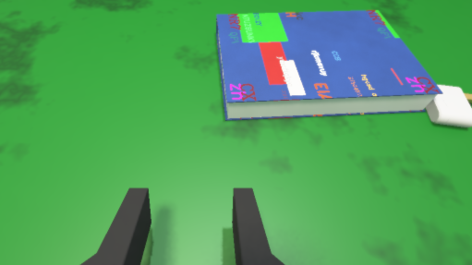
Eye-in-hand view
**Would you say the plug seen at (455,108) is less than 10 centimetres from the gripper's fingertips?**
no

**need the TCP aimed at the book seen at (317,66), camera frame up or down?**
up

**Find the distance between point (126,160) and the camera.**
20.6 centimetres

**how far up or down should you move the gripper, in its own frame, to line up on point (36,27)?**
up by 6.8 centimetres

